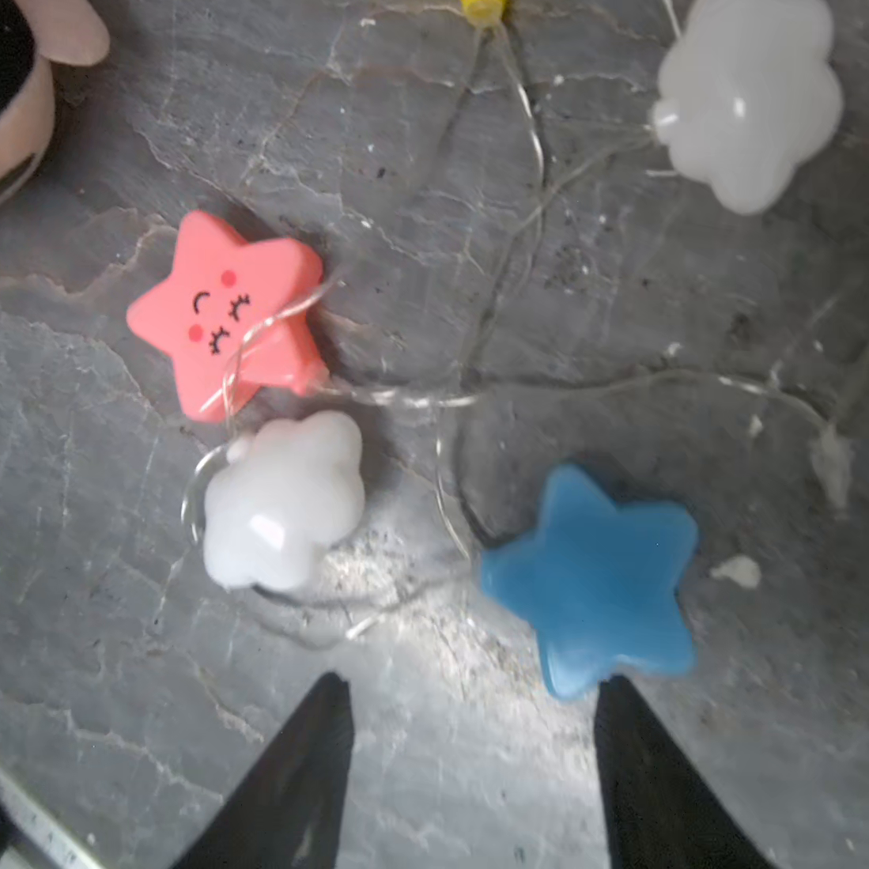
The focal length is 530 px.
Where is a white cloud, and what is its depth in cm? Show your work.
Position in the image: (282, 500)
Edges: (204, 501), (365, 501)
Size in the image = 365 − 204 = 161 px
Real size ≈ 4.4 cm
Distance from the camera = focal length × real size / size in the image = 530 × 4.4 / 161 = 14.5 cm
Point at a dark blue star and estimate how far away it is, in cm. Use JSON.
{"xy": [595, 587], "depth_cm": 13.9}
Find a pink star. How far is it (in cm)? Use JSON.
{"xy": [231, 315], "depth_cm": 15.2}
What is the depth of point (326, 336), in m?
0.17
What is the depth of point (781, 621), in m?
0.15
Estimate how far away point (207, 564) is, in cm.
14.6
